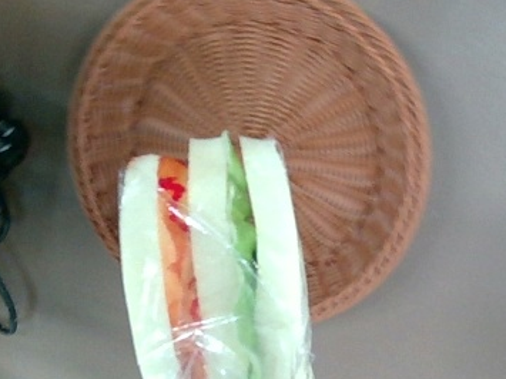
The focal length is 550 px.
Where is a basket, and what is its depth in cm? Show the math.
Location: (254, 50)
Edges: (79, 75), (428, 184)
Span in the image = √((428 − 79)² + (184 − 75)²) = 366 px
Physical span ≈ 28.7 cm
Distance = focal length × physical span / span in the image = 550 × 28.7 / 366 = 43.1 cm
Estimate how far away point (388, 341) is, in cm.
54.6
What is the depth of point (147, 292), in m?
0.132
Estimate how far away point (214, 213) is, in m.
0.138
